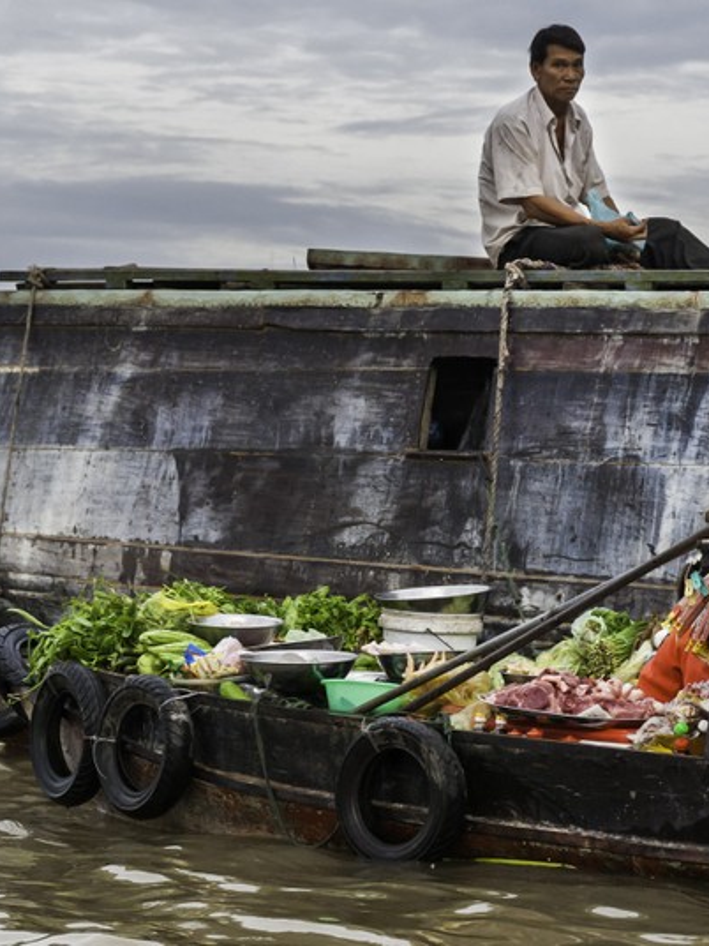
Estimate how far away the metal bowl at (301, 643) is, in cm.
808.6
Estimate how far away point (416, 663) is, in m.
7.570
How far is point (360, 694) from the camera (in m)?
7.352
